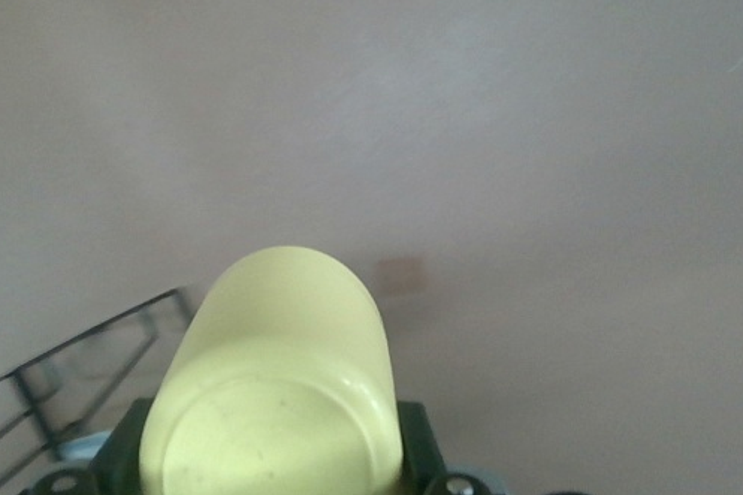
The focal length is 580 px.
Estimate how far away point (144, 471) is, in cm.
12.5
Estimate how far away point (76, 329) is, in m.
0.390
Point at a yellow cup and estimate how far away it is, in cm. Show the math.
Position in the image: (272, 455)
Endpoints: (151, 410), (395, 410)
Apparent size = 395 - 151 = 244 px
Physical size ≈ 5.3 cm
Depth = focal length × physical size / apparent size = 580 × 5.3 / 244 = 12.6 cm
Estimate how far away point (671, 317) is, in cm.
35.2
